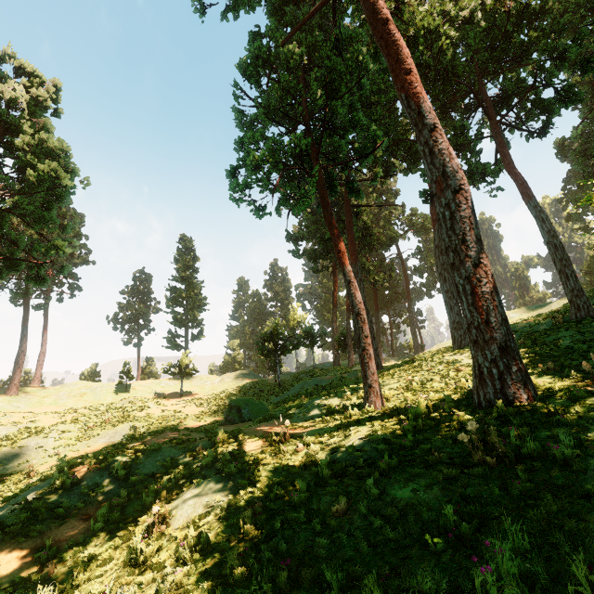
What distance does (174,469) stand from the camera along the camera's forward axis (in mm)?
10578

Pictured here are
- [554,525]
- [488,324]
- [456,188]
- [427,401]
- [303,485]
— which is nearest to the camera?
[554,525]

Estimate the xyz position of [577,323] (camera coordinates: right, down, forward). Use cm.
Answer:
(1374, 129, 1454)

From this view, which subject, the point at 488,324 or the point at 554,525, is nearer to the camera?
the point at 554,525

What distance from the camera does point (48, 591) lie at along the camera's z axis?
5.51m

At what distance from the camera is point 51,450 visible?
19.7m

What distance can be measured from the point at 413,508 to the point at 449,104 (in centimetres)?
2822

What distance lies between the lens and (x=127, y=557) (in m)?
6.29

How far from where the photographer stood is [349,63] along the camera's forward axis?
47.0ft

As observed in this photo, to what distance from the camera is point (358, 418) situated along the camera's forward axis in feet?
34.9

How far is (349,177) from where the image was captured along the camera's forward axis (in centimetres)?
2788

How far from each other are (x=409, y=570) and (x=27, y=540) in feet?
30.8

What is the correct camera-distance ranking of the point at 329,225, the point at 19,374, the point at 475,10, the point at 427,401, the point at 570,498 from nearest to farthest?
the point at 570,498 < the point at 427,401 < the point at 329,225 < the point at 475,10 < the point at 19,374

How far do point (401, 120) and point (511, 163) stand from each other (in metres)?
11.7

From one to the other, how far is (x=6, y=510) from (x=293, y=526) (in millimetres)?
9813

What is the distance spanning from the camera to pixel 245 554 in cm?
548

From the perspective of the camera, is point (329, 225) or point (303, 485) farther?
point (329, 225)

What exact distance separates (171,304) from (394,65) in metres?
46.5

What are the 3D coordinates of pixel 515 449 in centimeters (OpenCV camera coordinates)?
(398, 278, 541)

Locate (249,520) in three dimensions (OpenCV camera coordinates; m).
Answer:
(-1.01, 4.73, 6.29)

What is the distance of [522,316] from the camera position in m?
33.1

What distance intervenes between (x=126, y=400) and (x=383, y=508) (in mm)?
33813

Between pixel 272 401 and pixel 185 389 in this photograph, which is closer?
pixel 272 401
